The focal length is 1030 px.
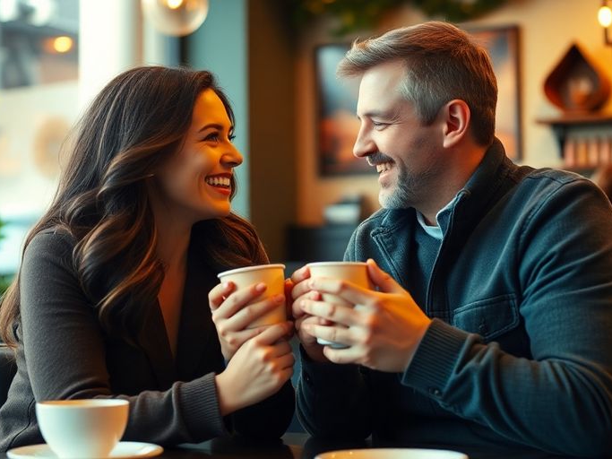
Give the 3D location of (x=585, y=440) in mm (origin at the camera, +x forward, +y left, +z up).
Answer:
(1322, -357, -269)

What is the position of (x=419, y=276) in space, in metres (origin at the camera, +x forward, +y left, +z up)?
(1.71, -0.19, -0.08)

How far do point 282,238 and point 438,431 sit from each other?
5.67m

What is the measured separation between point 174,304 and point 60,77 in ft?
15.5

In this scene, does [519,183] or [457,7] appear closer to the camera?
[519,183]

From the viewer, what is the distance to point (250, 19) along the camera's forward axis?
6801mm

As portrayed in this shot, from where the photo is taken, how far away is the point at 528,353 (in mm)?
1546

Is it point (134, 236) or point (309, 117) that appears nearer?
point (134, 236)

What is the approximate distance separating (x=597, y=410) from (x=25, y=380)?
0.93 m

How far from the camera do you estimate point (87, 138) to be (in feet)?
6.16

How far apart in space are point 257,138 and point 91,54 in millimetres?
1245

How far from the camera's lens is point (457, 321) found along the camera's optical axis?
1589 mm

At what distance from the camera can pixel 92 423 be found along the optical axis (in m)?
1.15

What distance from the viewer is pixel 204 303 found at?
1874mm

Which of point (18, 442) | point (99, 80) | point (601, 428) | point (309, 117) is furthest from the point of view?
point (309, 117)

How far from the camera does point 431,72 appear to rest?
1.70 metres

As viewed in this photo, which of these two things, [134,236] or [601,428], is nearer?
[601,428]

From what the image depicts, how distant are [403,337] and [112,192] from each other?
0.71 metres

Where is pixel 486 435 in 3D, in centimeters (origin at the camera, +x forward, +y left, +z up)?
(150, -26, -30)

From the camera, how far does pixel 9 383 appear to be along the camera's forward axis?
1821 mm

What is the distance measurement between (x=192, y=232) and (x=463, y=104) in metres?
0.60

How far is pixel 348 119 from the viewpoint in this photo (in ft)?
24.0

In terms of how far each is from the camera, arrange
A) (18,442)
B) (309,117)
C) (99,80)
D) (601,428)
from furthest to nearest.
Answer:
(309,117)
(99,80)
(18,442)
(601,428)
